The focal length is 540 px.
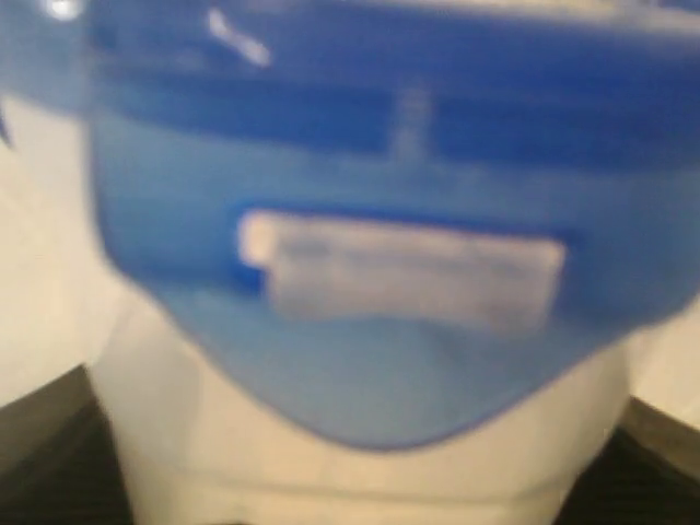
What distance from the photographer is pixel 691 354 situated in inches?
7.07
